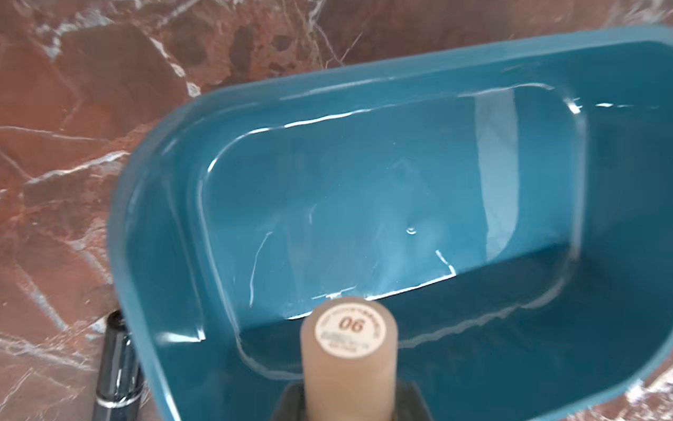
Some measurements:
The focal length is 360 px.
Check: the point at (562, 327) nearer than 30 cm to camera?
Yep
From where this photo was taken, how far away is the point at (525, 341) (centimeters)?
Roughly 20.2 cm from the viewpoint.
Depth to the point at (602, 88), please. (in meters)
Approximately 0.173 m.
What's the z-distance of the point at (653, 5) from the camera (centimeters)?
The depth is 19.4 cm.
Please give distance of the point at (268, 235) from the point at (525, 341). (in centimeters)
My estimate is 15.6 cm.
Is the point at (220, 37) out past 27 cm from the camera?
Nope
